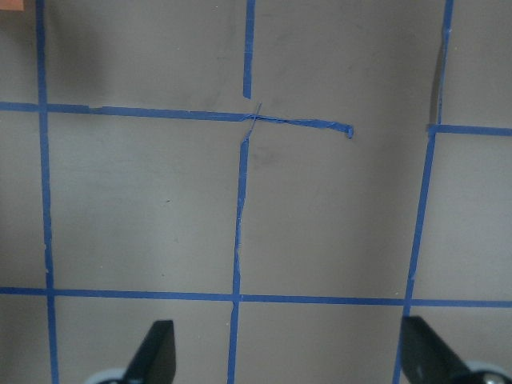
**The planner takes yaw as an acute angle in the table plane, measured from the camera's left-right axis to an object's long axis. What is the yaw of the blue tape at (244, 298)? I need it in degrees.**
3

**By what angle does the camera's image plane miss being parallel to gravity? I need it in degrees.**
79

